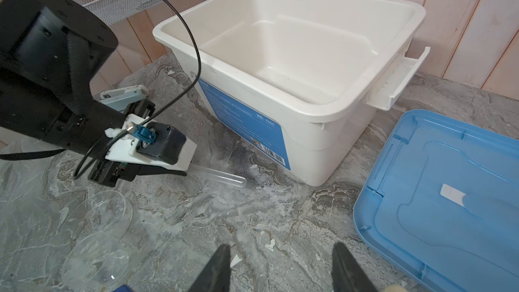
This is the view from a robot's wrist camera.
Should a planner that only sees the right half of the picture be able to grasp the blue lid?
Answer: Yes
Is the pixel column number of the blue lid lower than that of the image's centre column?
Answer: No
